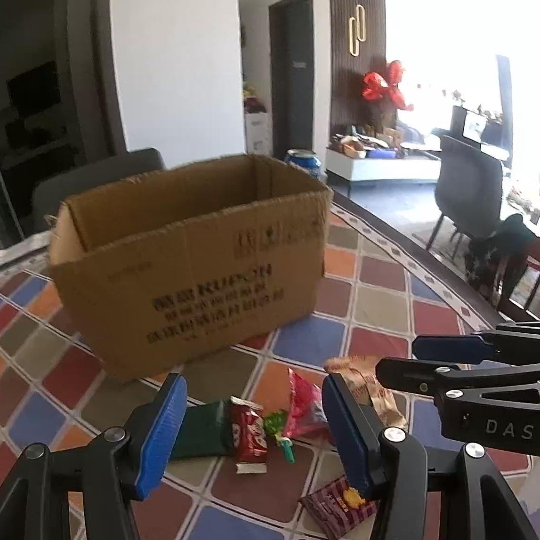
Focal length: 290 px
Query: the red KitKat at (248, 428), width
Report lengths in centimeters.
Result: 2.5
